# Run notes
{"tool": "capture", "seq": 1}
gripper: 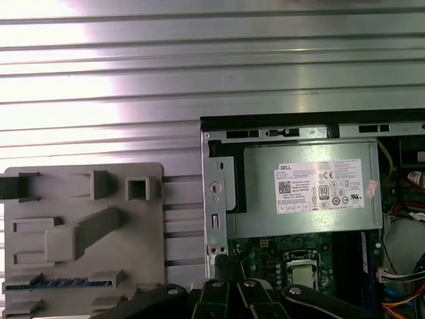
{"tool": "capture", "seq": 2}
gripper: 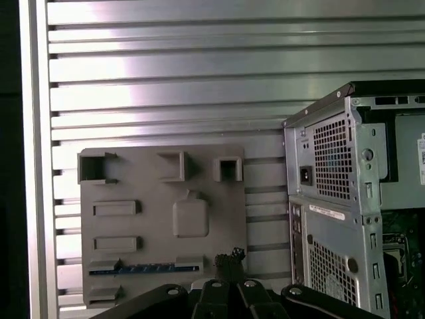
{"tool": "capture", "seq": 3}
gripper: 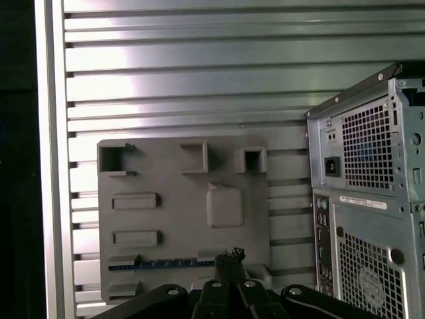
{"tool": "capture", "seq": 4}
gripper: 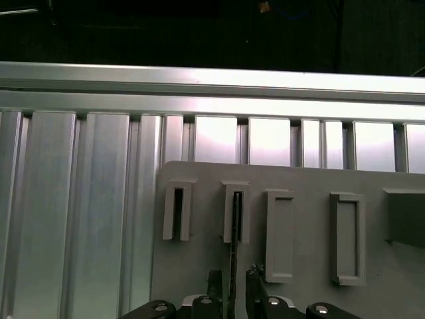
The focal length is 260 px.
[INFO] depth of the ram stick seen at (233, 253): 164 mm
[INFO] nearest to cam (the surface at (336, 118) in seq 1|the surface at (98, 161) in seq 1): the surface at (336, 118) in seq 1
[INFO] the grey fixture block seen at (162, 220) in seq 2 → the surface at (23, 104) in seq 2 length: 247 mm
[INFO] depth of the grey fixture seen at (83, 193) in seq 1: 362 mm
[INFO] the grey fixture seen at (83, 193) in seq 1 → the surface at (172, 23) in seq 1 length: 274 mm
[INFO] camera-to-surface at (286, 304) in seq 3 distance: 110 mm
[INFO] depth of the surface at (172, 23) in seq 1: 382 mm
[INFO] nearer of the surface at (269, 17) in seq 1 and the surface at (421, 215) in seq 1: the surface at (421, 215) in seq 1
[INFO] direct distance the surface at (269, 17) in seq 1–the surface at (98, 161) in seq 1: 327 mm
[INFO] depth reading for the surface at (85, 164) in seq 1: 371 mm
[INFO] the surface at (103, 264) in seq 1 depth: 362 mm
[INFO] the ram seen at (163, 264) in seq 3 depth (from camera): 319 mm
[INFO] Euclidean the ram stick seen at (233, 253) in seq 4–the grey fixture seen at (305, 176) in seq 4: 73 mm
